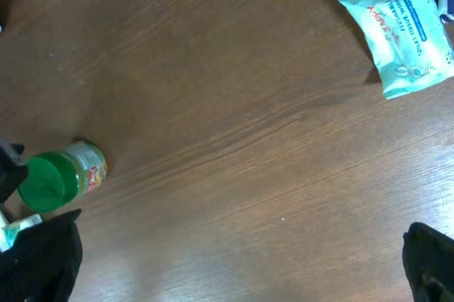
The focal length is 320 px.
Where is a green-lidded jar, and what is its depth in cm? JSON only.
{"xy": [68, 171], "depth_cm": 35.9}
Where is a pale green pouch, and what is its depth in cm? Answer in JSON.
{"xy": [390, 4], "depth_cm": 28.6}
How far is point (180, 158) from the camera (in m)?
0.41
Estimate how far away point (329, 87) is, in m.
0.35
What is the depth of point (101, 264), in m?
0.46
